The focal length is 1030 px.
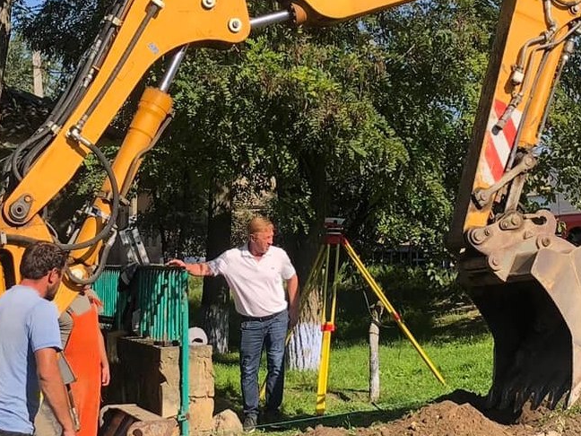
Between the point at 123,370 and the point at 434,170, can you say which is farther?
the point at 434,170

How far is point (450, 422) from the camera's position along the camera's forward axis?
23.2 feet

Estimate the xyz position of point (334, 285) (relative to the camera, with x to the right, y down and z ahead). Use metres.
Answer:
(0.47, 0.73, 11.01)

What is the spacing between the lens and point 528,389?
756 cm

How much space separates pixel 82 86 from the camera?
20.6 feet

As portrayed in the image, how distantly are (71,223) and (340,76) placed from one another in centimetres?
517

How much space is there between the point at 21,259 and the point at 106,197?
966 millimetres

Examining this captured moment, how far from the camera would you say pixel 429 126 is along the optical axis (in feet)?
39.0

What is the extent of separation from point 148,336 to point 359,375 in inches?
172

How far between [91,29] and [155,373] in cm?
624

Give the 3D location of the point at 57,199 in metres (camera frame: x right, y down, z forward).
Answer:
(-1.85, -0.15, 8.10)

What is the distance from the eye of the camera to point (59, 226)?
748 centimetres

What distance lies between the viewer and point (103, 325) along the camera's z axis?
10570 millimetres

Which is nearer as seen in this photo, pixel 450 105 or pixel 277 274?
pixel 277 274

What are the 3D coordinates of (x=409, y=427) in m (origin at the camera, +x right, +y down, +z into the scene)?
(0.83, 1.46, 7.19)

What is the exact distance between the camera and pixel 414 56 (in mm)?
11608

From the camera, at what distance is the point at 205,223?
15.3m

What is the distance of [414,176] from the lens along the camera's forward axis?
1177 cm

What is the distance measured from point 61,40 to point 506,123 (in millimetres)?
8570

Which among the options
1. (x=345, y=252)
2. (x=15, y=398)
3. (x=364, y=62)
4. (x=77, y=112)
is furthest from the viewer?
(x=345, y=252)

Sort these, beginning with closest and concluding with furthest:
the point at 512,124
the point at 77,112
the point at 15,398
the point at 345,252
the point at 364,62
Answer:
the point at 15,398
the point at 77,112
the point at 512,124
the point at 364,62
the point at 345,252

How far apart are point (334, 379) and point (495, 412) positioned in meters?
5.15

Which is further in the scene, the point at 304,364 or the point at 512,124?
the point at 304,364
